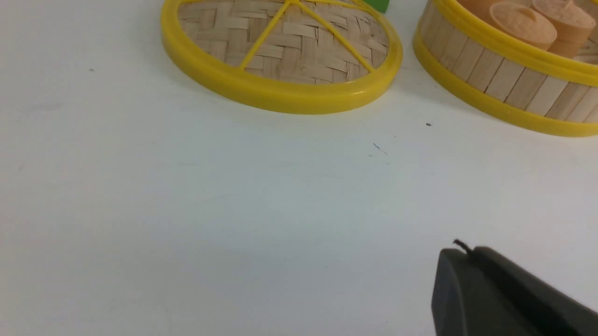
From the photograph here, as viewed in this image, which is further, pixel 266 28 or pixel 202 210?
pixel 266 28

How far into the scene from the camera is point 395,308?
218 mm

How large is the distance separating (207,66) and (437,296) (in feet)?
0.810

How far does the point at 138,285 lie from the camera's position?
0.201 m

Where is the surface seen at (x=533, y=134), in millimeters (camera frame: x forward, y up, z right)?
(359, 33, 196)

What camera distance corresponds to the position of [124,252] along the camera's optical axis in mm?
212

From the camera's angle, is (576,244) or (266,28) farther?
(266,28)

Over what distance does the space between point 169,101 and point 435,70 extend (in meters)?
0.238

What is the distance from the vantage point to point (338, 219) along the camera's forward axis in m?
0.253

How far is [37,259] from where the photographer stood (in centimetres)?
20.1

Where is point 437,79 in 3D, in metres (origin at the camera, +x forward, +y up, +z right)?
(0.388, 0.086, 0.126)

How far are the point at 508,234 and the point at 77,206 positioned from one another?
25.6cm

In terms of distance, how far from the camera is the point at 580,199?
309mm

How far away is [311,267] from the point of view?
0.743 ft

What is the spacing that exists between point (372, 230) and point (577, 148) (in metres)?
0.224

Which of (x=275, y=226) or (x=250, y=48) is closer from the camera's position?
(x=275, y=226)

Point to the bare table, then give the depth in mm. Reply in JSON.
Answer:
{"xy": [187, 209], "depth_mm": 237}

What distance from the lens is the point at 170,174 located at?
0.253 metres
